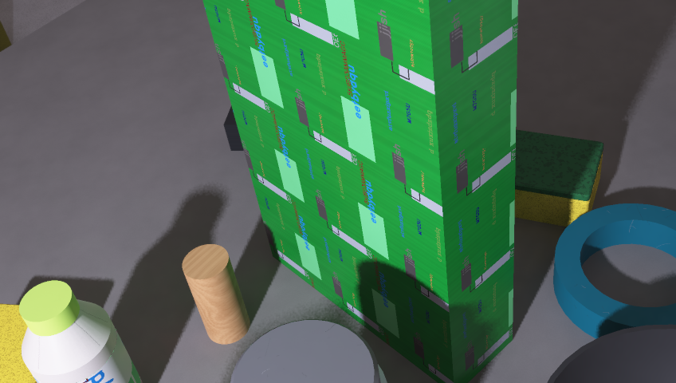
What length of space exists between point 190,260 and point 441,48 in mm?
256

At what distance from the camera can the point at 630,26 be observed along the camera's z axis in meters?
0.777

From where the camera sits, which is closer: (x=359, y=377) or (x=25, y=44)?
(x=359, y=377)

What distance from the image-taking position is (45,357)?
0.471 meters

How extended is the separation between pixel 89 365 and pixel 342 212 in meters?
0.170

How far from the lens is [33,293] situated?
47.5 centimetres

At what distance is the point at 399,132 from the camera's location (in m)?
0.396

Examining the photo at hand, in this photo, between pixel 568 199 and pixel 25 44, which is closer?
pixel 568 199

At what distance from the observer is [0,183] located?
0.729m

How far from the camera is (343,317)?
571mm

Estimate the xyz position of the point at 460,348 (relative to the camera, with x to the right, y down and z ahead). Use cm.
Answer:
(7.2, 9.2, 48.9)

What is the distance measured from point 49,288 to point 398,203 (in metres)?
0.207

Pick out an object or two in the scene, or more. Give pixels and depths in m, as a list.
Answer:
- bottle (72, 339): 0.471 m

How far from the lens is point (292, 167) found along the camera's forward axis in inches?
20.02

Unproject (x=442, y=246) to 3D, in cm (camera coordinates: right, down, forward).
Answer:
(5.3, 2.8, 42.5)

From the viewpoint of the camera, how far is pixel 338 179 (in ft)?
1.543

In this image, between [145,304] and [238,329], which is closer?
[238,329]

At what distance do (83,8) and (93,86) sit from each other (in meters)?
0.166
